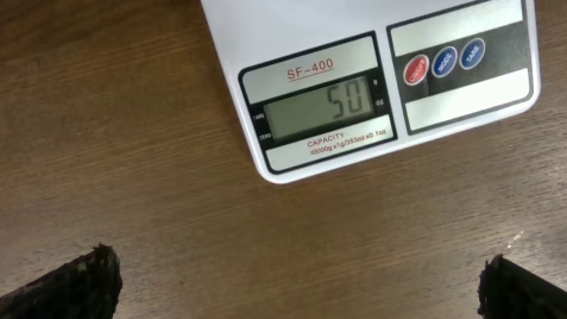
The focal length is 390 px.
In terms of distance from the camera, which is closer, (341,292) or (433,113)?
(433,113)

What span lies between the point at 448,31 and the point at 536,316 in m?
0.143

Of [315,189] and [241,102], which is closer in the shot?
[241,102]

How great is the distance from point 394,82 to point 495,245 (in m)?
0.121

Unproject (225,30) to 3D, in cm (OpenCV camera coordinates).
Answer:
(-2.7, -6.0, 17.8)

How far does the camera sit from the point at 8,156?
0.215 meters

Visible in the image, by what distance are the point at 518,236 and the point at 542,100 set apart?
0.081m

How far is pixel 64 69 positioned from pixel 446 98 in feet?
0.648

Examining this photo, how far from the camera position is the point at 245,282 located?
23.1 centimetres

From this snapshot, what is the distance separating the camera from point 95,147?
0.701 ft

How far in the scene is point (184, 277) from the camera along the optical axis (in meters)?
0.230

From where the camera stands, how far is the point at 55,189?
0.219 m

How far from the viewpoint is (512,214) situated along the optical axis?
22.0cm

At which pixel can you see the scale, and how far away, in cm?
(448,56), 18.2 cm

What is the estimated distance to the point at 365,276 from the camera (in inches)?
9.02

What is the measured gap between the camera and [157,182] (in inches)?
8.58

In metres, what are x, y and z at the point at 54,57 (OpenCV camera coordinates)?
(-0.119, -0.053, 0.204)
